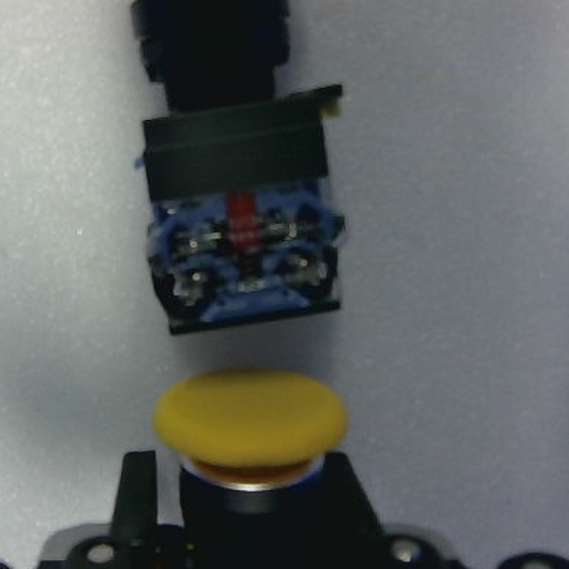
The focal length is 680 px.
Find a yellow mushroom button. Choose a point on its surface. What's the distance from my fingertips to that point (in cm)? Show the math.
Where the fingertips would meet: at (245, 491), depth ~ 16.0 cm
Yellow mushroom button: at (228, 417), depth ~ 13.0 cm
Ahead = object depth - fingertip depth = 13.0 - 16.0 = -3.0 cm
Right of the fingertips ~ -0.5 cm
Down from the fingertips ~ -2.5 cm
Straight-line distance = sqrt(ahead**2 + right**2 + down**2) = sqrt((-3.0)**2 + (-0.5)**2 + (-2.5)**2) = 3.9 cm
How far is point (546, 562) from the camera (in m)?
0.101
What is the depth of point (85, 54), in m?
0.147
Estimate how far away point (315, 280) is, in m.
0.125
